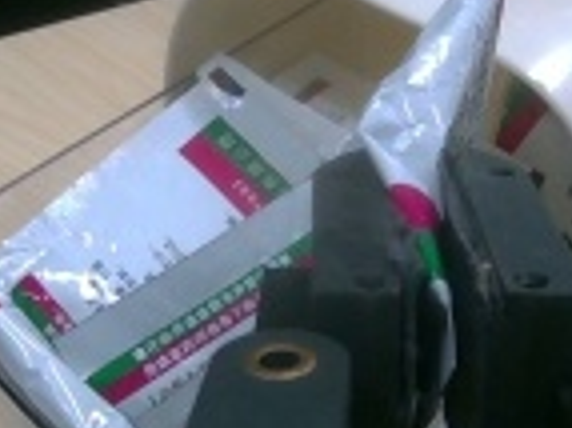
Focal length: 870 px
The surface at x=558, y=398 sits three inches from the camera.
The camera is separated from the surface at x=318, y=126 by nine inches.
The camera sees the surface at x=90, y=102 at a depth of twenty inches.
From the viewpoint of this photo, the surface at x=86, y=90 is twenty inches away.
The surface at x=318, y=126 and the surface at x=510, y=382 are six inches apart.
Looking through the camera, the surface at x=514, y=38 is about seven inches away.
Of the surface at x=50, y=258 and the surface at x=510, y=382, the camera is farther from the surface at x=50, y=258.
